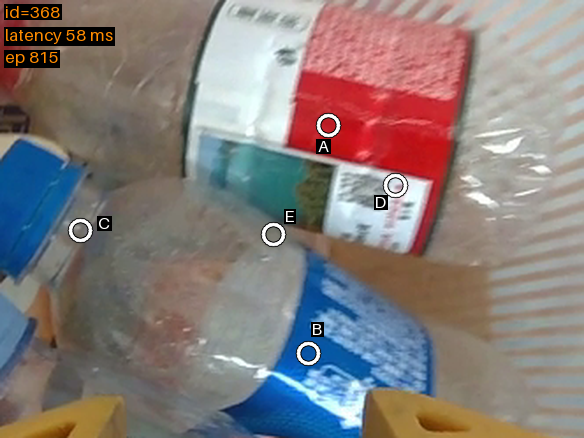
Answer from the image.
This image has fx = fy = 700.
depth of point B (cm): 16
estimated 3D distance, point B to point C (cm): 6
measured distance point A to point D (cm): 2
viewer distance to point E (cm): 17
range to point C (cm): 15
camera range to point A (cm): 17
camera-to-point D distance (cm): 18
